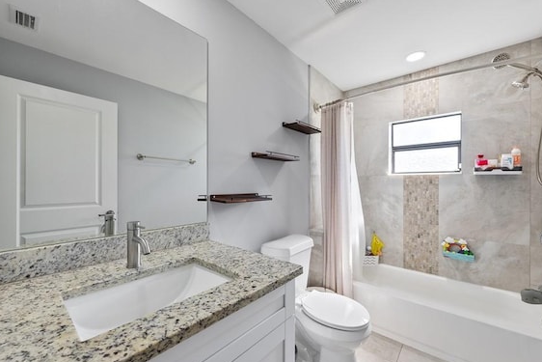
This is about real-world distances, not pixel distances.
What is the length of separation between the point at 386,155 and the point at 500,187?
97 centimetres

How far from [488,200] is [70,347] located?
112 inches

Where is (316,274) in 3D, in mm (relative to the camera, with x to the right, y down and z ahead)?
(431, 888, 2246)

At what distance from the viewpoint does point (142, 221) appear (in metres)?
1.13

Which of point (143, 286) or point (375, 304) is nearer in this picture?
point (143, 286)

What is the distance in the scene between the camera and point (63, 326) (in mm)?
553

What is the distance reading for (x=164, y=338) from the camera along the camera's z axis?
1.71ft

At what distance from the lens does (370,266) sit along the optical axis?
2605mm

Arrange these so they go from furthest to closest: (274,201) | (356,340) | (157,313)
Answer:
(274,201) > (356,340) > (157,313)

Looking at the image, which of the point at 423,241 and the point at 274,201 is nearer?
the point at 274,201

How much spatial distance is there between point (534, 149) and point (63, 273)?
10.3 feet

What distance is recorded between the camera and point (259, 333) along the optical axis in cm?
81

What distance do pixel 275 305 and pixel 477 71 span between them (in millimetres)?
2684

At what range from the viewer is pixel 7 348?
0.47m

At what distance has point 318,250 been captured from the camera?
7.46ft

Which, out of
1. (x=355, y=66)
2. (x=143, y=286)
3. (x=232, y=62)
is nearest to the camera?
(x=143, y=286)

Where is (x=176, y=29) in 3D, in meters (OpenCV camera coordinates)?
(-0.51, -0.81, 1.30)

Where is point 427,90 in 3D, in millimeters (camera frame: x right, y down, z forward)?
(1569, -903, 2451)

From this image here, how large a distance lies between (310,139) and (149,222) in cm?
167

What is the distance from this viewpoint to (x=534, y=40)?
6.48 feet

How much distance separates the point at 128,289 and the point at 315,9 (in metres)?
1.93

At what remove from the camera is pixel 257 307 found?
802 millimetres

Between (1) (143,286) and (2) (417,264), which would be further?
(2) (417,264)
